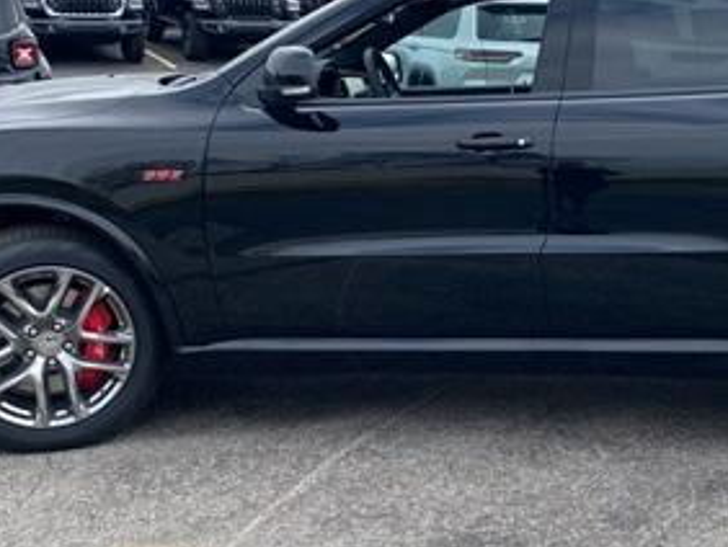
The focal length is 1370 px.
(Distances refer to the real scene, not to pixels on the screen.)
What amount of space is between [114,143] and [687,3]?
6.62ft

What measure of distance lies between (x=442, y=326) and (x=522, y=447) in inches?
21.1

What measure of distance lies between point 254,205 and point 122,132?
0.52m

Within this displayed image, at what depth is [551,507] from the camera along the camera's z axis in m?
4.31

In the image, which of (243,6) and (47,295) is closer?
(47,295)

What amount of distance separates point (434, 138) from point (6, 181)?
147 cm

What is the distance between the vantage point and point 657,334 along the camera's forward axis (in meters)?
4.57

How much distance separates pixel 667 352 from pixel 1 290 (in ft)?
7.48

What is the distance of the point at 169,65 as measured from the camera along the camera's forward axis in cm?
2020

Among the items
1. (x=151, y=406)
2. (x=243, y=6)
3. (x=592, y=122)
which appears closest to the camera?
(x=592, y=122)

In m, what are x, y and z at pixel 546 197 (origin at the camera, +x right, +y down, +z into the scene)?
(0.61, -0.25, 4.53)

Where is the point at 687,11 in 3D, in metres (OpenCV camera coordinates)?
(1.11, -0.90, 4.58)

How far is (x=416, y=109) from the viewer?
4.66 meters

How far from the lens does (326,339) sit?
15.7 ft

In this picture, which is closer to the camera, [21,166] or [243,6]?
[21,166]

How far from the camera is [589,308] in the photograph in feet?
15.0

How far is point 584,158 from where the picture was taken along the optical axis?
449cm

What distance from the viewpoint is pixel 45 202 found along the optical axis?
15.9 feet

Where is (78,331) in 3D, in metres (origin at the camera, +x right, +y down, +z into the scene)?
(-0.97, 0.20, 4.92)

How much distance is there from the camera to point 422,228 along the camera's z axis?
463 centimetres

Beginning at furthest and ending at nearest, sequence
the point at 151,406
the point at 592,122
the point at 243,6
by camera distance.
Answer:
the point at 243,6 > the point at 151,406 > the point at 592,122

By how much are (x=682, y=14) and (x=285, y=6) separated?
16708mm

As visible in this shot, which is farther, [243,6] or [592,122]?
[243,6]
